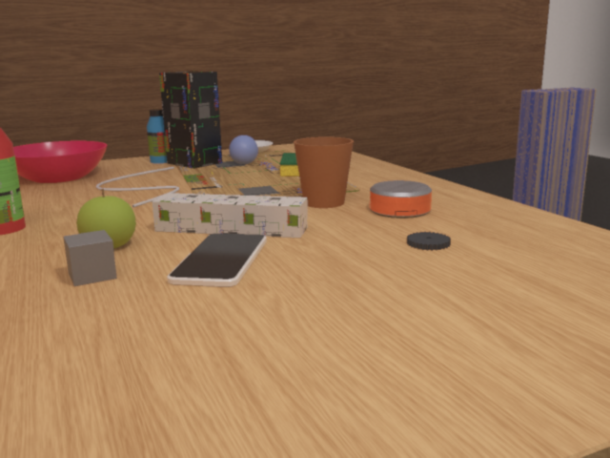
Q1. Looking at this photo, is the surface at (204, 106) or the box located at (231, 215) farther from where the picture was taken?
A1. the surface at (204, 106)

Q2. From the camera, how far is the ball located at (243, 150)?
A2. 114.9 cm

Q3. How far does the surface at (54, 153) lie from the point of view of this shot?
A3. 115.8 cm

